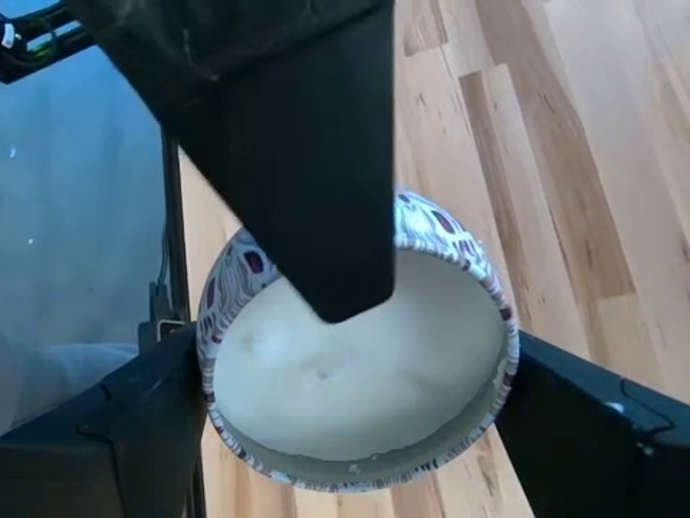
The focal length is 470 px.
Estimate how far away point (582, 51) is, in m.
0.418
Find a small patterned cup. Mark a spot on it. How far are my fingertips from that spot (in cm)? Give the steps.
Where the fingertips would meet: pixel (355, 341), depth ~ 10.9 cm
Small patterned cup: pixel (360, 376), depth ~ 9.8 cm
Ahead = object depth - fingertip depth = 9.8 - 10.9 = -1.1 cm
Right of the fingertips ~ 0.0 cm
Down from the fingertips ~ 0.6 cm
Straight-line distance = sqrt(ahead**2 + right**2 + down**2) = sqrt((-1.1)**2 + 0.0**2 + 0.6**2) = 1.3 cm
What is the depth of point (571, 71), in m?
0.418
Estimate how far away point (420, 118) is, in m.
0.458
